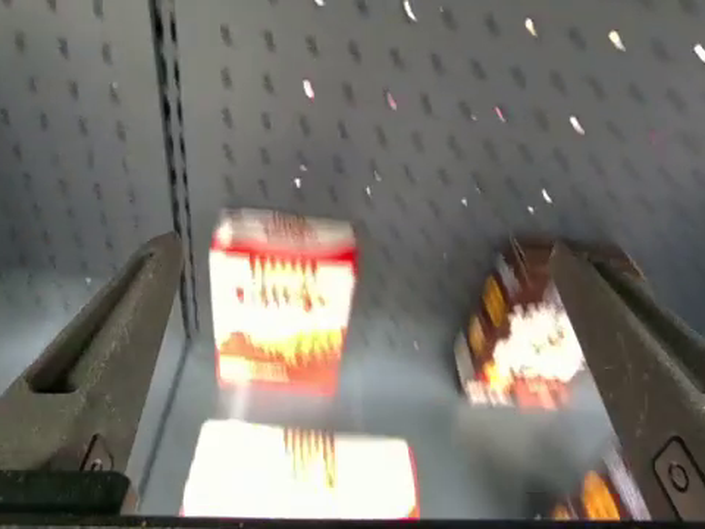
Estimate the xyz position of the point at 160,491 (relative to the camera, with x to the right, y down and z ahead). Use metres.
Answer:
(-0.140, 0.165, 0.343)

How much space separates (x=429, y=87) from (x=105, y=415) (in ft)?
0.94

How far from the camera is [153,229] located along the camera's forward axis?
1.195 ft

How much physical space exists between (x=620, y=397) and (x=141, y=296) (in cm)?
9.9

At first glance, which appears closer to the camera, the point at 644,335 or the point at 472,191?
the point at 644,335

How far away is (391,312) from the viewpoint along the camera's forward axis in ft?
1.43

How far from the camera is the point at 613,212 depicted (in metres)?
0.38

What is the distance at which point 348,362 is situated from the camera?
45.8 cm

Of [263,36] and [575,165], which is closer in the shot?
[263,36]

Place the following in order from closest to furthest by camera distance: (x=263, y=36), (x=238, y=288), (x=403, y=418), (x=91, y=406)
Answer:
(x=91, y=406) → (x=263, y=36) → (x=238, y=288) → (x=403, y=418)

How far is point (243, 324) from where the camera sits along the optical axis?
0.36 m

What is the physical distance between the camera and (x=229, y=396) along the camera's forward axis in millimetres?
412

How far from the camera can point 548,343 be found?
0.42 meters

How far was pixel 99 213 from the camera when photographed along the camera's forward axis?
35.4 centimetres

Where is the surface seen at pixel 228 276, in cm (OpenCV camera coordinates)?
(-8.9, 0.9, 34.0)

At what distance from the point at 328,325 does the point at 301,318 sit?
2.2 centimetres

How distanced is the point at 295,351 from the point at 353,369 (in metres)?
0.09

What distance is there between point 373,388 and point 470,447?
0.10 metres

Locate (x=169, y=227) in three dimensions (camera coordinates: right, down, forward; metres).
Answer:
(-0.140, -0.029, 0.363)

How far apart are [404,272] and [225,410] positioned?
0.19 m

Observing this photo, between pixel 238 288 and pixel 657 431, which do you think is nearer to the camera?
pixel 657 431

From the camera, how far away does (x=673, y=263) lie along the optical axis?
41.8cm

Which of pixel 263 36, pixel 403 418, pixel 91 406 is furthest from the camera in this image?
pixel 403 418
